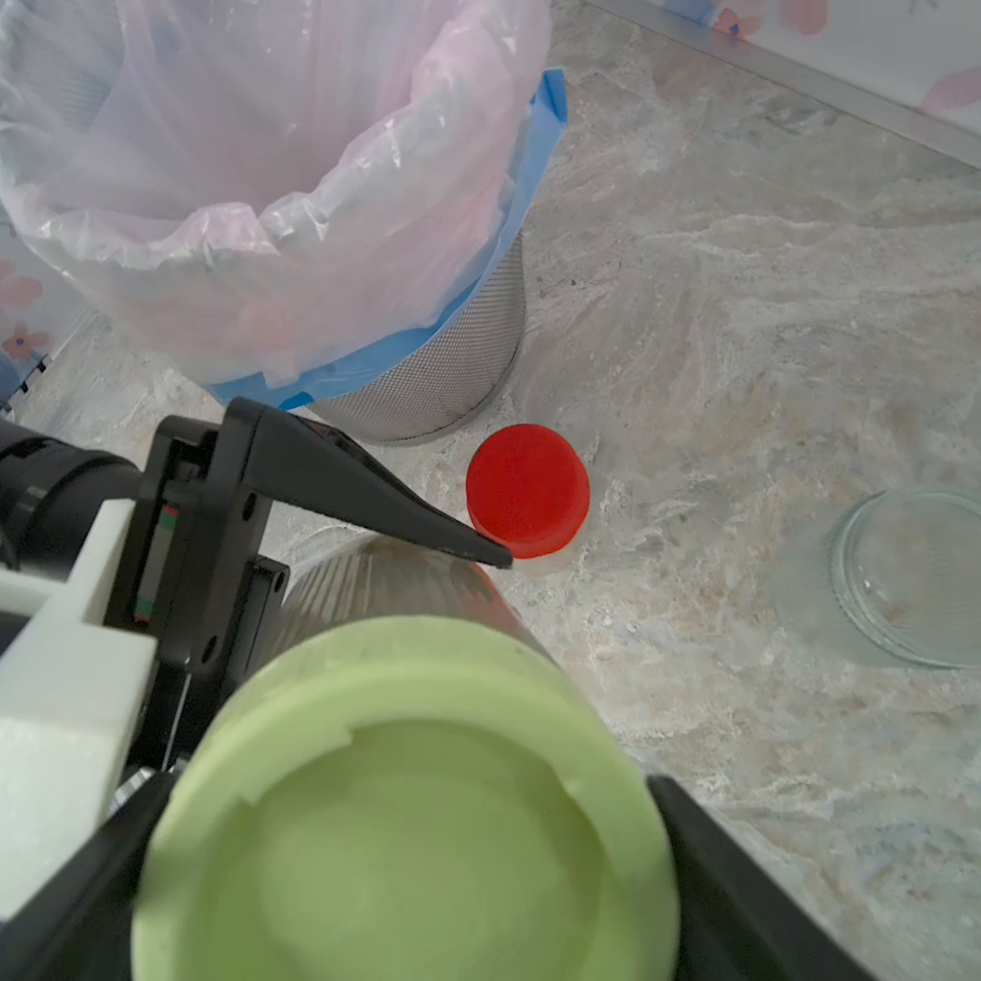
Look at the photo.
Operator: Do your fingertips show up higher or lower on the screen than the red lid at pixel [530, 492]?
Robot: In the shot, the fingertips appear lower than the red lid at pixel [530, 492].
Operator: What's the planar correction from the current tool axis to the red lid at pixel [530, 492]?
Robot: Go 5.8 cm right and 5.0 cm down.
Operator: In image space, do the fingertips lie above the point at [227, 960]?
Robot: Yes.
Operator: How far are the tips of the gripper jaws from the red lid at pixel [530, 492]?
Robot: Estimated at 22.7 cm.
